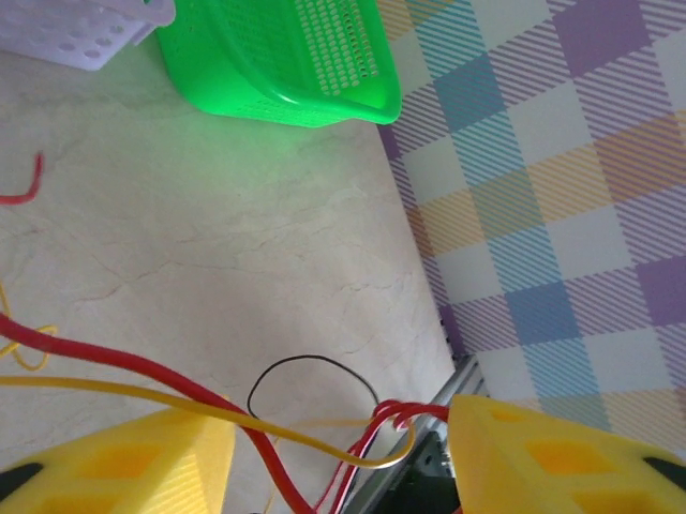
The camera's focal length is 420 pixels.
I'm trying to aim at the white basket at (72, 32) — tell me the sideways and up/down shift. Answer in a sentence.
You'd go 15.2cm to the left and 8.4cm up.
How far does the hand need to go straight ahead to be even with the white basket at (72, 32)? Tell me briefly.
Approx. 20.4cm.
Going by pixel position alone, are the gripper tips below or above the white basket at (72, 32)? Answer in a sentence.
In the image, the gripper tips are below the white basket at (72, 32).
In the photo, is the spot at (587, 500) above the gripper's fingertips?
No.
